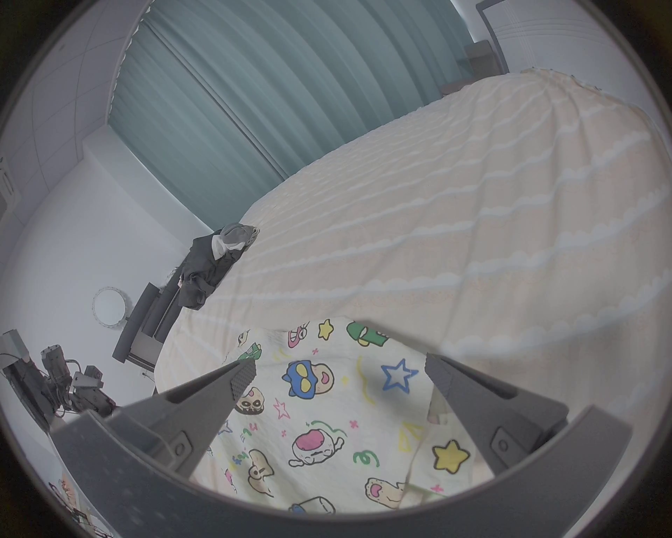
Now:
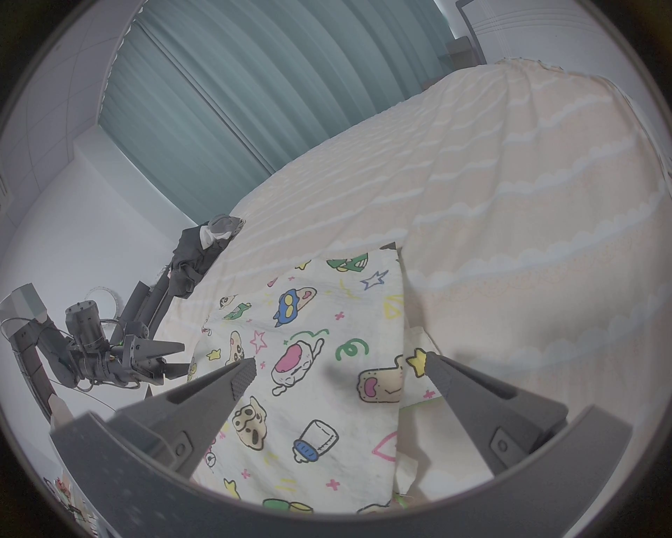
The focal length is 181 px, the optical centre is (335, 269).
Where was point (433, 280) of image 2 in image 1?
[493, 347]
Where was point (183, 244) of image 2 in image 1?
[194, 254]
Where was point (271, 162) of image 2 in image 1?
[284, 166]
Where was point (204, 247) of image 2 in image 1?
[216, 258]
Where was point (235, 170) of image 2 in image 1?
[247, 174]
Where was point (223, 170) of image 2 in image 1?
[234, 173]
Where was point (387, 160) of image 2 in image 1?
[422, 178]
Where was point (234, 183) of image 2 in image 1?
[246, 187]
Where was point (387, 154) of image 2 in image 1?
[420, 169]
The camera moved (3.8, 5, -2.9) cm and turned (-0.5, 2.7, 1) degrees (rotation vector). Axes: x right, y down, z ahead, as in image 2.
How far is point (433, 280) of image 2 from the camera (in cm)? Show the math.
In image 1: (493, 347)
Lens distortion: too large to triangulate
Depth ≈ 14.5 cm
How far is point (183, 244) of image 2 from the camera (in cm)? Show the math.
In image 1: (194, 254)
Lens distortion: too large to triangulate
Depth ≈ 59.6 cm
